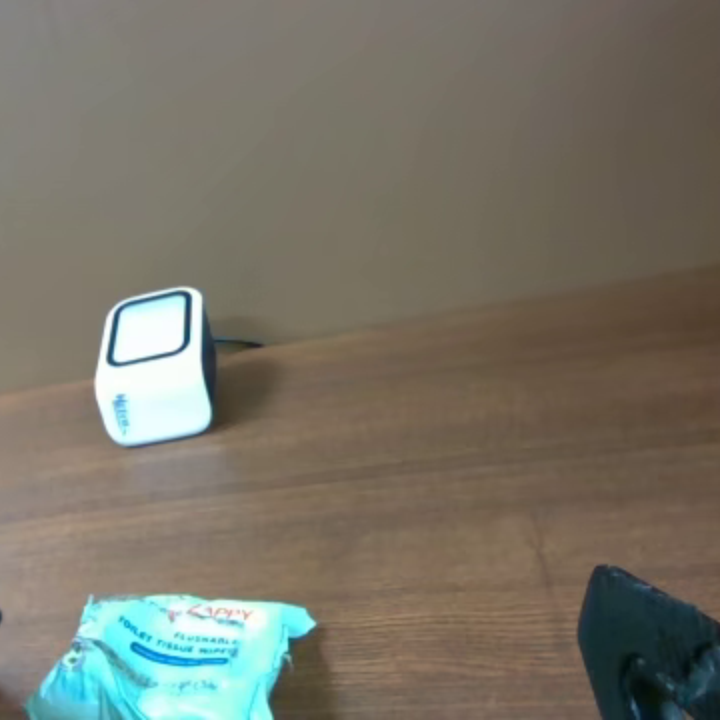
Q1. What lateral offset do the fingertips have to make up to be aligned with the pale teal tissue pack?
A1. 0.043 meters left

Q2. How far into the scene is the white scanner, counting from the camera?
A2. 0.508 meters

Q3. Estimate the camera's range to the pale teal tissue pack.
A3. 0.292 meters

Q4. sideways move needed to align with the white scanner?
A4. 0.088 meters left

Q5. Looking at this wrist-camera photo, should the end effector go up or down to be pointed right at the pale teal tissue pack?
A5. down

